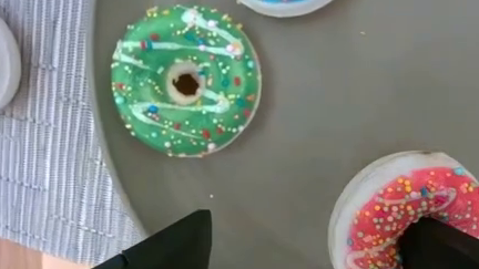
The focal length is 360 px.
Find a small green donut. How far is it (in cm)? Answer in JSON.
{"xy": [186, 78], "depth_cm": 11.7}
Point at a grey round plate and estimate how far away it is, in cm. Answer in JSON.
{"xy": [460, 60], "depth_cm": 11.3}
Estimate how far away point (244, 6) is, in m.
0.12
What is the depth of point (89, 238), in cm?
16.3
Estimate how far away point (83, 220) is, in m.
0.16
